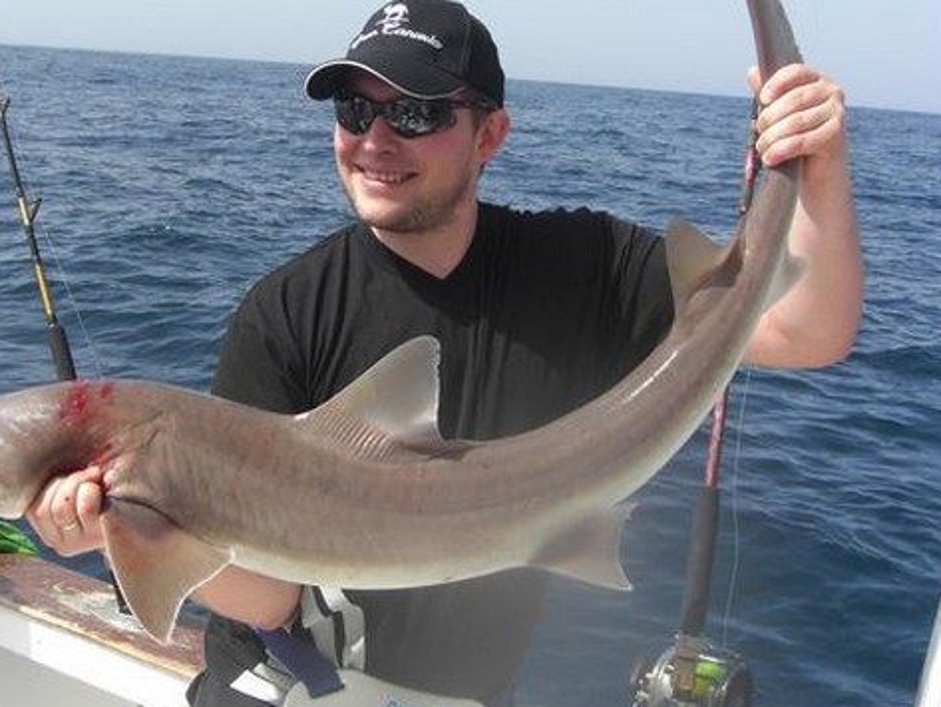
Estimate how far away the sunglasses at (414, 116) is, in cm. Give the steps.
Opposite edges: (334, 102), (495, 110)
Actual span ≈ 16.7 cm
Span in pixels = √((495 - 334)² + (110 - 102)²) = 161 px
Focal length ≈ 1380 px
Depth = focal length · actual span / span in pixels = 1380 · 16.7 / 161 = 143.1 cm
